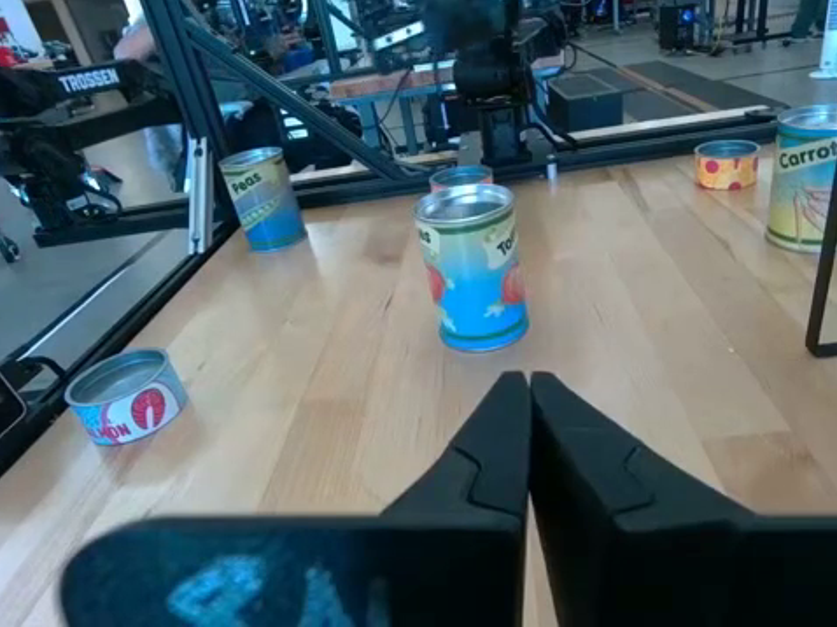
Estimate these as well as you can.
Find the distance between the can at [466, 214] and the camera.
14.5 inches
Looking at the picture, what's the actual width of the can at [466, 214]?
2.4 inches
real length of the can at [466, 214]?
4.5 inches
